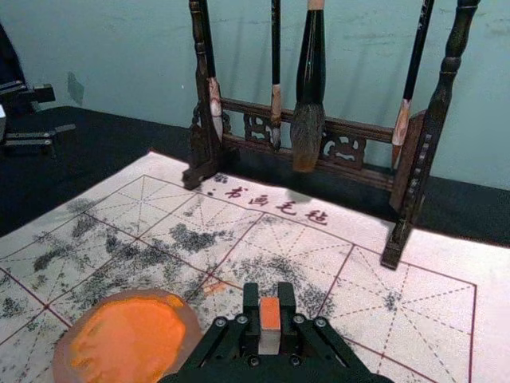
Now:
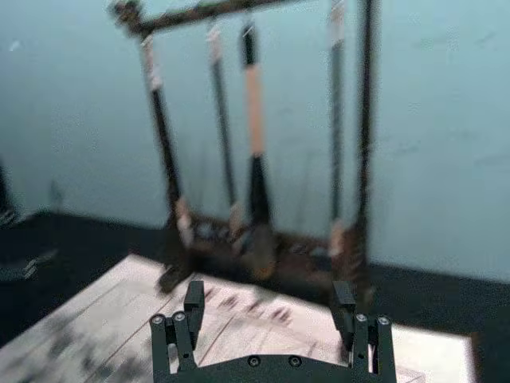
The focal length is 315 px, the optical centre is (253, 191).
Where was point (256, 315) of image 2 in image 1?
[289, 215]
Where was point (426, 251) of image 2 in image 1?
[490, 165]
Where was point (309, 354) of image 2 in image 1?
[348, 255]
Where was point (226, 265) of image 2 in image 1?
[256, 166]
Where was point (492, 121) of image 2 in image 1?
out of view
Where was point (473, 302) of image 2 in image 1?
out of view
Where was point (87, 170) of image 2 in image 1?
[106, 59]
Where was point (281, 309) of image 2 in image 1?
[316, 212]
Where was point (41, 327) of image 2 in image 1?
[65, 208]
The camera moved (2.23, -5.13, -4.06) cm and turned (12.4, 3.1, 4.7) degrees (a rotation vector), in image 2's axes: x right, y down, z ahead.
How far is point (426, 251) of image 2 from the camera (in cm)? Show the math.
In image 1: (490, 165)
Lens distortion: small
Corrected for the turn = (490, 165) rotated by (-12.4, -3.1, -4.7) degrees = (464, 215)
Shift in x = 464 - 426 = 38 px
Pixels from centre = 464 - 253 = 211 px
Depth = (focal length * move right - pixels from centre * move ahead) / shift = (315 * 2.23 - 211 * (-4.06)) / 38 = (702.45 - (-856.66)) / 38 = 1559.11 / 38 = 41.0 cm
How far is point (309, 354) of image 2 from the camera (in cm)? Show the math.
In image 1: (348, 255)
Lens distortion: small
Corrected for the turn = (348, 255) rotated by (-12.4, -3.1, -4.7) degrees = (343, 321)
Shift in x = 343 - 309 = 34 px
Pixels from centre = 343 - 253 = 90 px
Depth = (focal length * move right - pixels from centre * move ahead) / shift = (315 * 2.23 - 90 * (-4.06)) / 34 = (702.45 - (-365.4)) / 34 = 1067.85 / 34 = 31.4 cm
